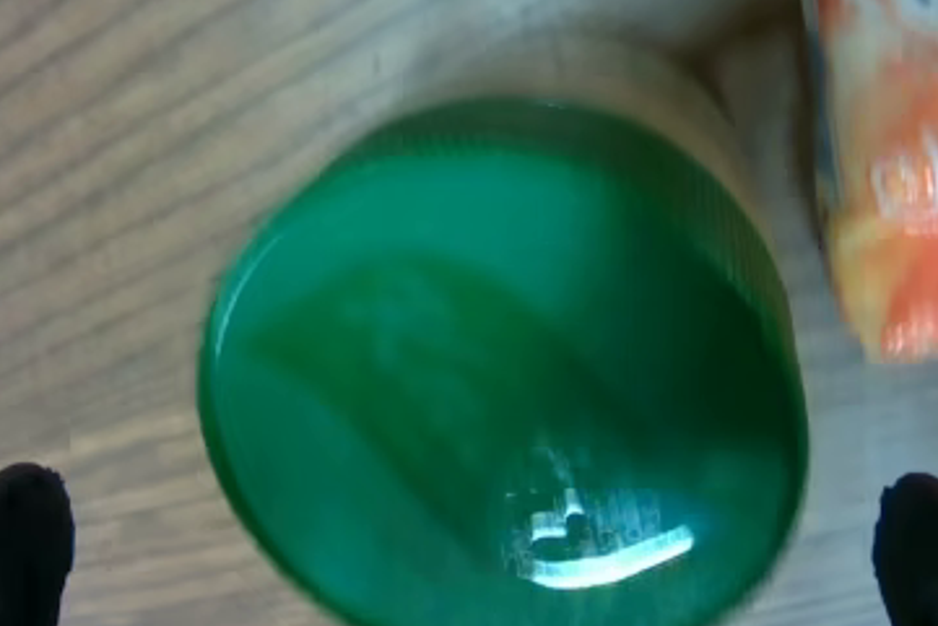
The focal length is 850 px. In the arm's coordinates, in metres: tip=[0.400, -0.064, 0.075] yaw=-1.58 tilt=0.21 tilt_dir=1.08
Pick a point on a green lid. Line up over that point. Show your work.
Green lid: pixel (500, 393)
Spot straight below the gripper: (476, 513)
Gap right in the picture ≈ 0.003 m
Gap up in the picture ≈ 0.017 m
Picture right, in the arm's axes = (cos(yaw), sin(yaw)) = (cos(-1.58), sin(-1.58)) = (-0.009, -1.000)
Picture up, in the arm's axes = (-sin(yaw), cos(yaw)) = (1.000, -0.009)
Move = gap right × picture right + gap up × picture up = 0.003 × (-0.009, -1.000) + 0.017 × (1.000, -0.009) = (0.017, -0.003) m
New position = tip + move = (0.400, -0.064) + (0.017, -0.003) = (0.417, -0.067) m
Distance to move = √(0.017² + (-0.003)²) = 0.017 m
Lined up to begin with (within 0.02 m)? 0.017 < 0.02, so yes
